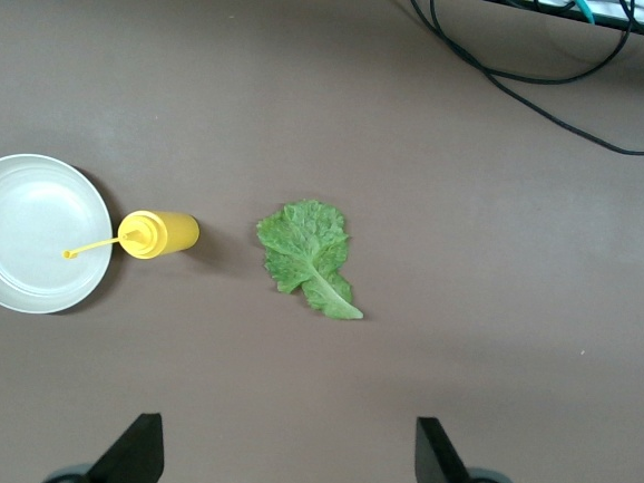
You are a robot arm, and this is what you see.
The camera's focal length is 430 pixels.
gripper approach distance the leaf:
0.39 metres
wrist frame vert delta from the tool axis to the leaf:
Up 0.05 metres
